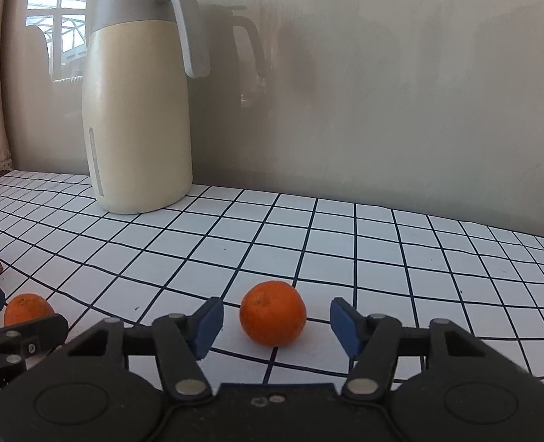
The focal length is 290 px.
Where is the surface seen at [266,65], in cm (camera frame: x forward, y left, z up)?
(33.3, 0.8, 19.6)

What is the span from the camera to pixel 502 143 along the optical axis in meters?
0.290

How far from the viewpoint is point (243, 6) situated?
0.302 meters

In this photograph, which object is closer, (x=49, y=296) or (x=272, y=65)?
(x=49, y=296)

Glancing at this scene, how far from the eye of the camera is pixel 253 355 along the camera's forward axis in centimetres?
16.1

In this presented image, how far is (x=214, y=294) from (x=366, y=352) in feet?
0.505

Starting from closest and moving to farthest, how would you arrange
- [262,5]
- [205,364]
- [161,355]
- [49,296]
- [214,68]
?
[161,355] < [205,364] < [49,296] < [262,5] < [214,68]

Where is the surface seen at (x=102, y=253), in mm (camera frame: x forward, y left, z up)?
(244, 161, -29)

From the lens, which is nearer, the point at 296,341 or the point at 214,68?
the point at 296,341

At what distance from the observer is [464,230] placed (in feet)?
0.996

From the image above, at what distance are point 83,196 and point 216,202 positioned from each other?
205mm

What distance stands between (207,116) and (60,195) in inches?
10.10

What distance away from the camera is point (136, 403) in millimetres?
46

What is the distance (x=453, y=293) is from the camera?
0.676 feet

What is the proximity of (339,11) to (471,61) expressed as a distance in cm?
17.4

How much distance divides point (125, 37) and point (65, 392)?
1.009ft

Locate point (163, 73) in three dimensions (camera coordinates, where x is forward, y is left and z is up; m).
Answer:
(0.262, 0.113, 0.154)

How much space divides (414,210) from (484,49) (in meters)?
0.246

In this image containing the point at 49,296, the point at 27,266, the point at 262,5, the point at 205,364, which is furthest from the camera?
the point at 262,5

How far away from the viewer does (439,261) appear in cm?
24.7

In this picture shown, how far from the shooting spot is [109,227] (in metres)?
0.286

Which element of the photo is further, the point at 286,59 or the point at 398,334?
the point at 286,59

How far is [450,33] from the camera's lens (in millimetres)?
252
